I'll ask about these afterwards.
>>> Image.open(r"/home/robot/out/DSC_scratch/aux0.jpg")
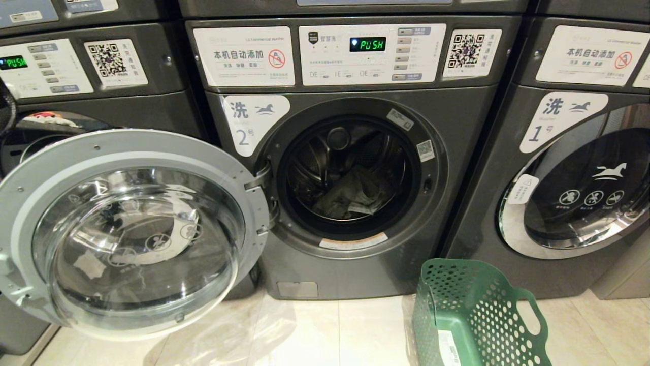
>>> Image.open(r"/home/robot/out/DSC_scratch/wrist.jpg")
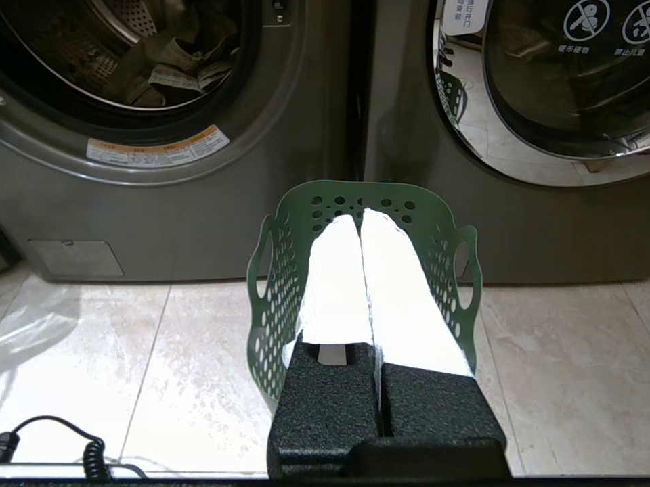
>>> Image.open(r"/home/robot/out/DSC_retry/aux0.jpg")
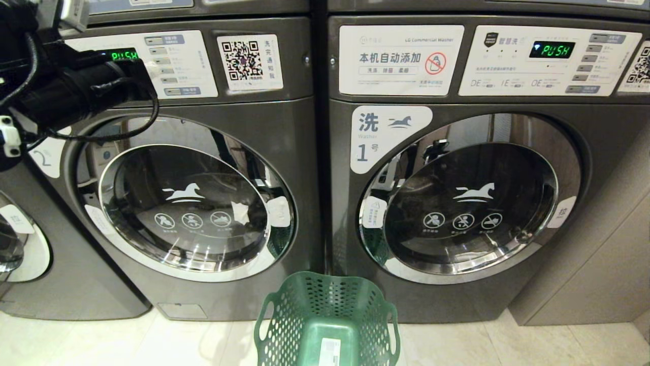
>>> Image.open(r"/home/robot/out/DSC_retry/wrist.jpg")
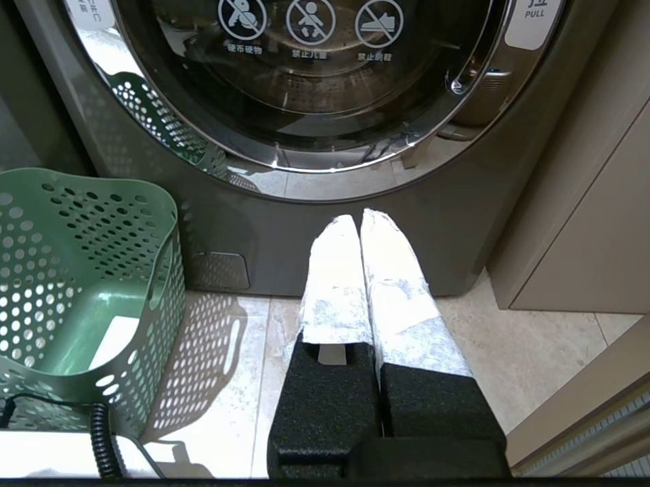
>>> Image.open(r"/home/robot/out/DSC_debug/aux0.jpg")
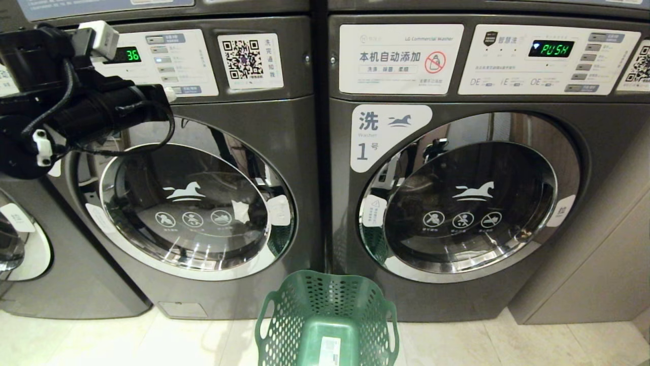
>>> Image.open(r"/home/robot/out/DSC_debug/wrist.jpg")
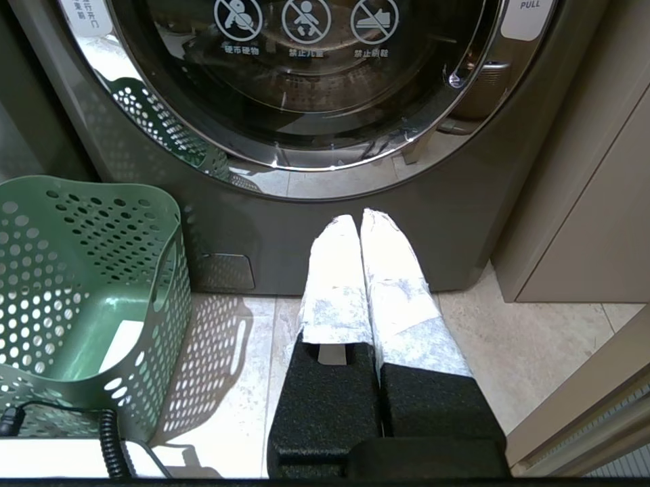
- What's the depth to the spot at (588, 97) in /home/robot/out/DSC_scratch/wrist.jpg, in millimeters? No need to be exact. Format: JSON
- {"result_mm": 632}
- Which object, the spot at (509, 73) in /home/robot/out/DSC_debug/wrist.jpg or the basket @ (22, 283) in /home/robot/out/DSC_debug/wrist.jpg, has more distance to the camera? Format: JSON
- {"result": "basket @ (22, 283) in /home/robot/out/DSC_debug/wrist.jpg"}
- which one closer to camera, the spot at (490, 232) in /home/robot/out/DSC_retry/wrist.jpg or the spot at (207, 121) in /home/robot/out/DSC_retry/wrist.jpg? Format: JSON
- {"result": "spot at (207, 121) in /home/robot/out/DSC_retry/wrist.jpg"}
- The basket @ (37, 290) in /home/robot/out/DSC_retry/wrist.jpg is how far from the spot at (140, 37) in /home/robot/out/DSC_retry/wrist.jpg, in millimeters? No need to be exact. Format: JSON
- {"result_mm": 504}
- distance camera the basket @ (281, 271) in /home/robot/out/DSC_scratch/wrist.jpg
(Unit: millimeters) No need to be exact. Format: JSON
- {"result_mm": 724}
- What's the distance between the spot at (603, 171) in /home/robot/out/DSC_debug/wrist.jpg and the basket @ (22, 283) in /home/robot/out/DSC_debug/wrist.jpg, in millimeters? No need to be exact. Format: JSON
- {"result_mm": 902}
